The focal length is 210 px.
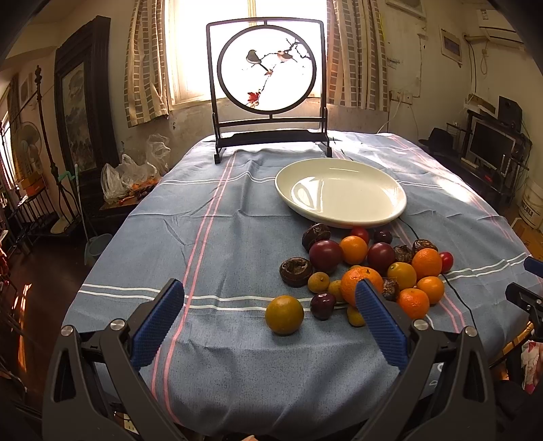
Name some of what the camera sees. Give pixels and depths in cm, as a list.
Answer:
- lone yellow-orange fruit [284,314]: 17.5 cm
- framed bird screen [267,69]: 49.8 cm

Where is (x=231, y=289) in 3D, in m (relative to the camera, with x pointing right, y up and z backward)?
(-0.045, -0.080, -0.237)

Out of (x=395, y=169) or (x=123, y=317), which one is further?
(x=395, y=169)

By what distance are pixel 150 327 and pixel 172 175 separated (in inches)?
19.53

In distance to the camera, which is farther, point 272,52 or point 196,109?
point 196,109

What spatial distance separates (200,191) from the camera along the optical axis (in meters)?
0.434

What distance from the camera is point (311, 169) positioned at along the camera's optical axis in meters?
0.458

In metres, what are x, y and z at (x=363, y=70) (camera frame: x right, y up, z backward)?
(0.546, 0.881, -0.871)

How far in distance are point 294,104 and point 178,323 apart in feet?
2.094

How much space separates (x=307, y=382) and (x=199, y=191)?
0.406 meters

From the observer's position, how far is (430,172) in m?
0.484

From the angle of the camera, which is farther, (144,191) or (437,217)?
(144,191)

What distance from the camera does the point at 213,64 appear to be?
46.8 cm

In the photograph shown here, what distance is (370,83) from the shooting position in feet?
2.997

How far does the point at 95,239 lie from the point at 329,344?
1.556 metres

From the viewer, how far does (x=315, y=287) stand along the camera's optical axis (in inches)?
8.60

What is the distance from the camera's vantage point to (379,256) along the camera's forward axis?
23.1cm

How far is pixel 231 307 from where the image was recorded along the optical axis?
21.7 centimetres
